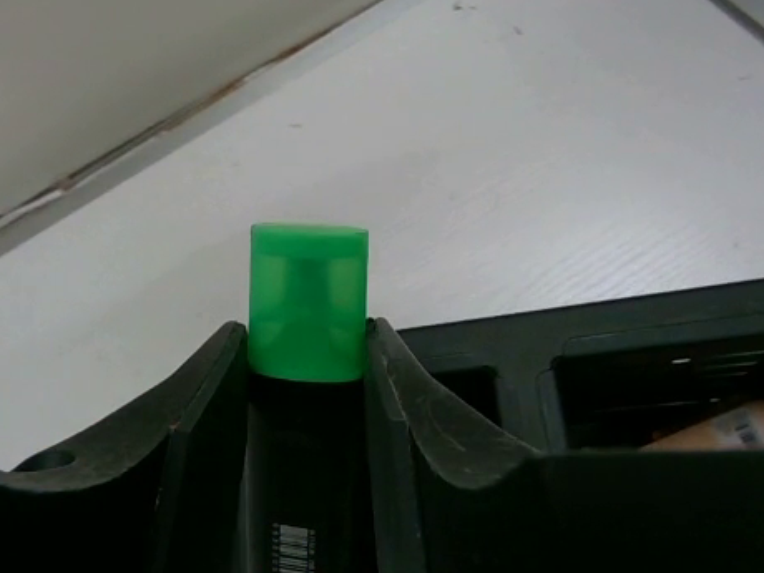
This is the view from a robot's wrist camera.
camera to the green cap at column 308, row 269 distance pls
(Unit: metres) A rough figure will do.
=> About 0.13 metres from the camera.
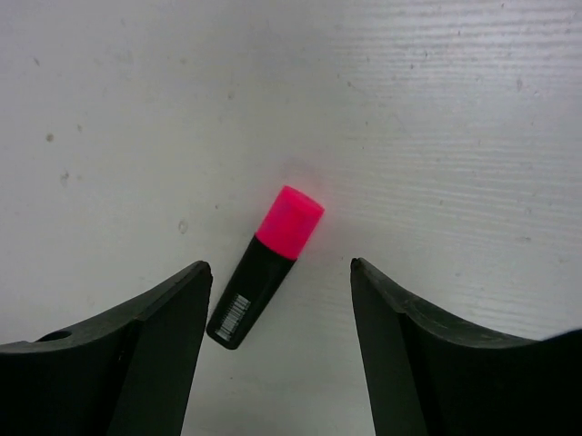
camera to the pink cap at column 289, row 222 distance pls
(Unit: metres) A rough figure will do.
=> About 0.19 metres from the camera.
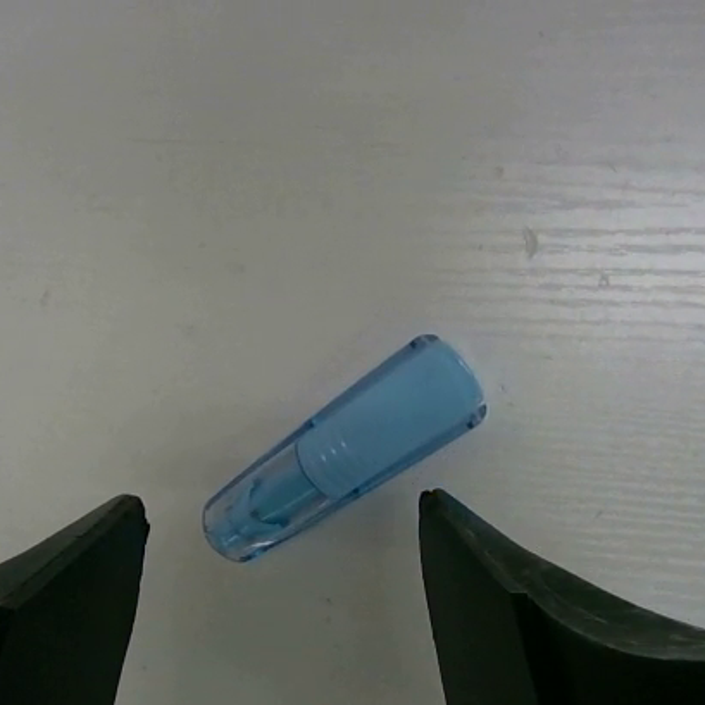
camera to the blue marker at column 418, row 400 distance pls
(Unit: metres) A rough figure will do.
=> About 0.17 metres from the camera.
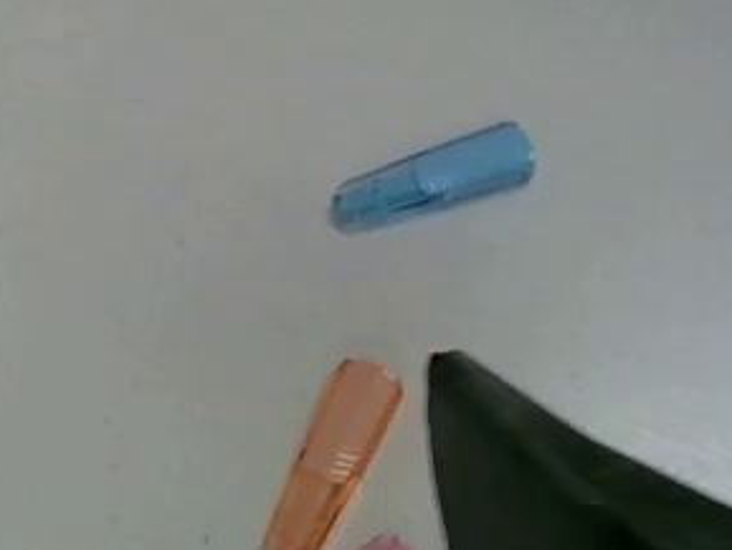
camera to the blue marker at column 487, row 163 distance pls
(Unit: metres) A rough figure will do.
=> About 0.41 metres from the camera.
